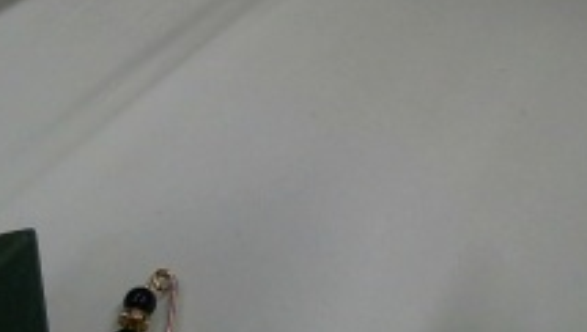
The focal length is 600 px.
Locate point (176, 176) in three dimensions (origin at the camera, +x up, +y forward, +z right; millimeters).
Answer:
(-3, 172, -34)

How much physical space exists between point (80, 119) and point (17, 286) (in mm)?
121

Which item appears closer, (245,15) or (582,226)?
(582,226)

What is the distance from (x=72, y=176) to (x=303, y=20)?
0.105 meters

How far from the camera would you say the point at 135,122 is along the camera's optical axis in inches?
7.29

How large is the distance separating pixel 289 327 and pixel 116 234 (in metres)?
0.053

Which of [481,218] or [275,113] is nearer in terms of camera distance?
[481,218]

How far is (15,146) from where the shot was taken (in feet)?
0.571

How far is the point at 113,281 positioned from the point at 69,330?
0.053 feet

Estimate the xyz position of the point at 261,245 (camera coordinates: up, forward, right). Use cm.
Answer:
(-2.1, 15.8, -0.9)

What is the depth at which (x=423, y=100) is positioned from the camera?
20.4 centimetres

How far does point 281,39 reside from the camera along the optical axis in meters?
0.218

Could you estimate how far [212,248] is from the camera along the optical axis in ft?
0.514

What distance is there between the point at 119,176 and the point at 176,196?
18 mm

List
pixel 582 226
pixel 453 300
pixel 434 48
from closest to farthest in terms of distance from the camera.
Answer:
pixel 453 300
pixel 582 226
pixel 434 48

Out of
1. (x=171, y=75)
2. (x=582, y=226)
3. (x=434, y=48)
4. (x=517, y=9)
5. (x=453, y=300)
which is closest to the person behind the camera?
(x=453, y=300)

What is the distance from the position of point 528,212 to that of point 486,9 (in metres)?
0.102

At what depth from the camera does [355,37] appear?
0.732 ft

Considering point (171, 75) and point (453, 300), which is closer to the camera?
point (453, 300)

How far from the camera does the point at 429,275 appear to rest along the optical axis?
0.157 meters

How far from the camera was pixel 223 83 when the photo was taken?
7.88 inches

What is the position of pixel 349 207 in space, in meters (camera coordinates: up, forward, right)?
(-0.012, 0.170, 0.016)

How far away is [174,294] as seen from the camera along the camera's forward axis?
14.6 centimetres
